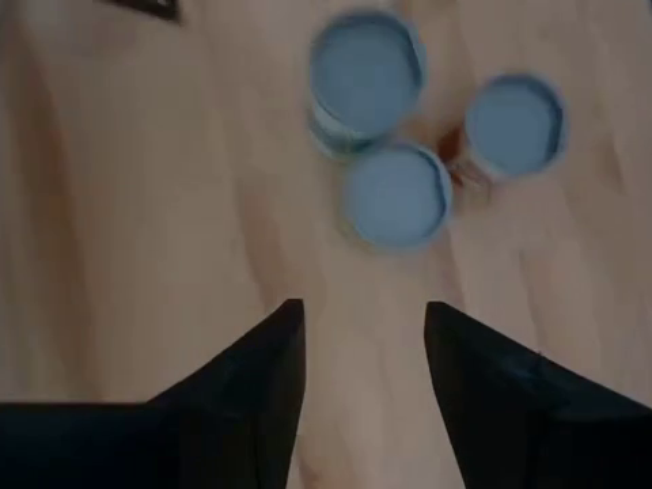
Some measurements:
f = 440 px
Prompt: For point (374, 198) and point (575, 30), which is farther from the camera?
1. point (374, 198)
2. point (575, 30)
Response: 2.

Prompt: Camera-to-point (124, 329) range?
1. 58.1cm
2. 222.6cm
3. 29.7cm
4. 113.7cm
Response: 3.

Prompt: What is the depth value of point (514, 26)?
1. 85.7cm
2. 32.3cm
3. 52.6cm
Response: 2.

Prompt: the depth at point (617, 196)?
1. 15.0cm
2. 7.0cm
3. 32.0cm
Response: 3.

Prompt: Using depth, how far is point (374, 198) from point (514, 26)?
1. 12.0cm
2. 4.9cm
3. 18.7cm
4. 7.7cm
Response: 3.

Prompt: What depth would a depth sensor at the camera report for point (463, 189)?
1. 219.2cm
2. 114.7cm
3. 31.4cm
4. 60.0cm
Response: 3.

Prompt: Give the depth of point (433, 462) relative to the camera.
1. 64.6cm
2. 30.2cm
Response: 2.

